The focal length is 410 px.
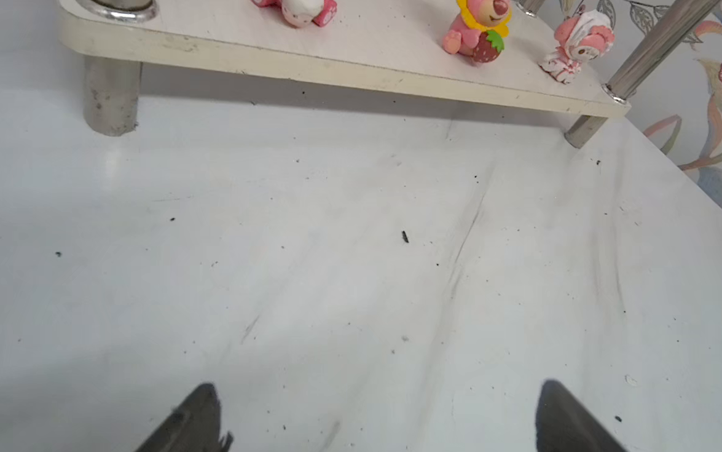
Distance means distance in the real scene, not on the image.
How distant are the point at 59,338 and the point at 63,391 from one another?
18mm

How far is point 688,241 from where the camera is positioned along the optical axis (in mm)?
439

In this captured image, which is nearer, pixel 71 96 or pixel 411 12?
pixel 71 96

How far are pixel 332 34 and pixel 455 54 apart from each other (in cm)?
11.0

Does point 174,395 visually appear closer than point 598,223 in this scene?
Yes

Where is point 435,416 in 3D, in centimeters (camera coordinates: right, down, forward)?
(3.5, 8.0, 20.1)

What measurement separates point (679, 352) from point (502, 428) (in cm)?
19.7

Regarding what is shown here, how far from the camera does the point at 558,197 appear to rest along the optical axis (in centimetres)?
37.4

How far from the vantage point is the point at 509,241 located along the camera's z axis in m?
0.303

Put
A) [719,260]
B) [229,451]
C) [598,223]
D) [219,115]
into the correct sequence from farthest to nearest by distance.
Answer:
[719,260], [598,223], [219,115], [229,451]

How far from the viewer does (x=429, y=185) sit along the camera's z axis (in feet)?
0.994

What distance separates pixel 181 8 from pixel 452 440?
0.225 m

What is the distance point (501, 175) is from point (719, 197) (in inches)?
19.82

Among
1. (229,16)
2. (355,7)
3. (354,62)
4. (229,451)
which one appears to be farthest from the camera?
(355,7)

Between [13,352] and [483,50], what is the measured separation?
0.291m

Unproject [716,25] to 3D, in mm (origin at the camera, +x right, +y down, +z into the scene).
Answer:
(542, -285, 572)

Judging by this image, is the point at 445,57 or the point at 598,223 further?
the point at 598,223

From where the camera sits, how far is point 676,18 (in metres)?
0.362

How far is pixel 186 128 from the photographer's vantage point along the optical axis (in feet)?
0.779

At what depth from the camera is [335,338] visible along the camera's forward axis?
202 mm

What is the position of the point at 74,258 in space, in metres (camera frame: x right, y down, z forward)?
(-0.115, 0.011, 0.175)

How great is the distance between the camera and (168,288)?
184mm

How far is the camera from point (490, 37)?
0.909ft
